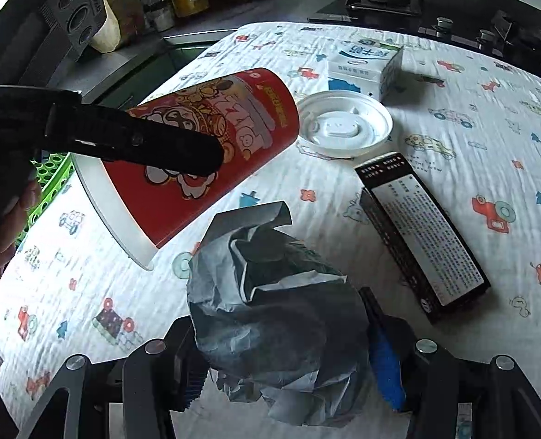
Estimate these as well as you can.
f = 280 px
What's the range from the camera to point (522, 250)? ~156 millimeters
Tell me which of point (422, 118) and point (181, 349) sits nearer to the lens. Point (181, 349)
Farther one, point (308, 232) or point (390, 287)? Point (308, 232)
